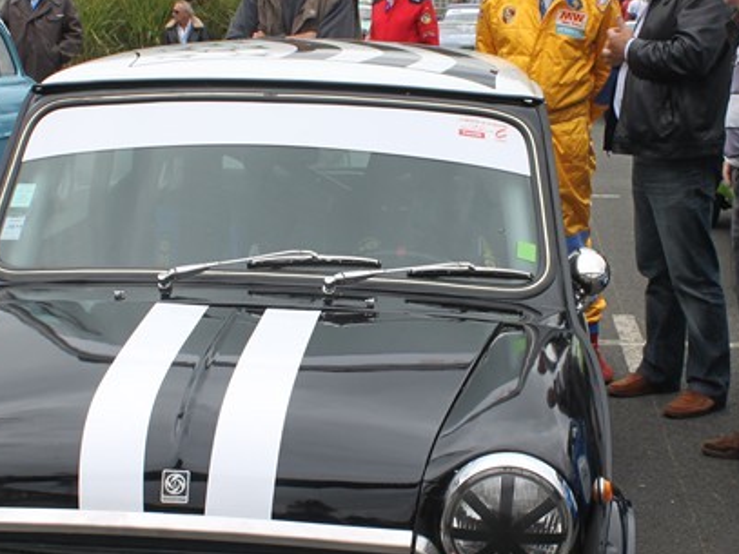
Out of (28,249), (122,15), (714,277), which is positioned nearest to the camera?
(28,249)

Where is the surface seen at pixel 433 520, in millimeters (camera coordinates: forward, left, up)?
(2909, -125, -476)

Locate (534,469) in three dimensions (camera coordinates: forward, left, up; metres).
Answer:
(2.93, -0.33, -0.38)

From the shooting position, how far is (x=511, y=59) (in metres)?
6.58

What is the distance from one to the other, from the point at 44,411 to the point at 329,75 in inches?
59.4

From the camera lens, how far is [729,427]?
20.7 feet

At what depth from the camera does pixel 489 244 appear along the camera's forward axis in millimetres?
3932

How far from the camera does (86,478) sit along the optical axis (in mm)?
2945

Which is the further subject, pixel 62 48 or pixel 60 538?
pixel 62 48

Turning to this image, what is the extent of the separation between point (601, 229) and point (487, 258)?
317 inches

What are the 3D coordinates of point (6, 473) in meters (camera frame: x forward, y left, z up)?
(2.99, 0.72, -0.39)

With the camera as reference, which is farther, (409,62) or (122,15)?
(122,15)

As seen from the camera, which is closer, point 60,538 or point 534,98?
point 60,538

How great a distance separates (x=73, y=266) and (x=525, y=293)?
1.19 metres

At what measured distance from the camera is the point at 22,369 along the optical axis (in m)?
3.32

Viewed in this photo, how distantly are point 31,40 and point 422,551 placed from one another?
32.0 feet

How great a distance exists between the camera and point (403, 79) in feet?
13.9

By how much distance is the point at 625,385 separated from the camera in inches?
268

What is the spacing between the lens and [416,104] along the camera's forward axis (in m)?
4.16

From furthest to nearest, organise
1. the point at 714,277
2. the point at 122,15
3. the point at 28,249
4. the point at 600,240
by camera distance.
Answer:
1. the point at 122,15
2. the point at 600,240
3. the point at 714,277
4. the point at 28,249

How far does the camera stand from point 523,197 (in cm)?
402

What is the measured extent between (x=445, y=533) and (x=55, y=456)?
0.79 metres

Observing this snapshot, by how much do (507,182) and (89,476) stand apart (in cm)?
156
